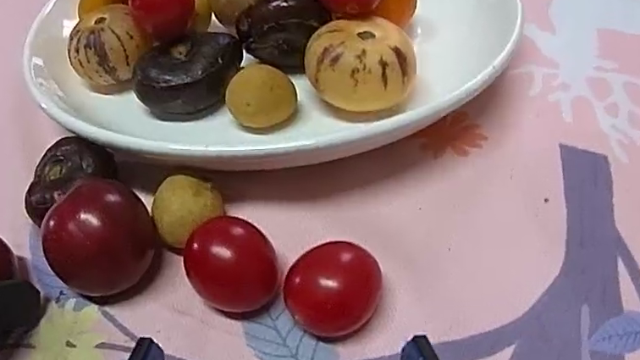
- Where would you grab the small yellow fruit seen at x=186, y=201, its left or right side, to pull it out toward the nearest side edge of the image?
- left
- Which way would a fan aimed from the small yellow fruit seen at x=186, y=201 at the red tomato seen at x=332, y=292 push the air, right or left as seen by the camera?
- right
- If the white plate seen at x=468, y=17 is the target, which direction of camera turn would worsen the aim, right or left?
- left
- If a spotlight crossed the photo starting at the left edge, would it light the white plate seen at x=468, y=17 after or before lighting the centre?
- after
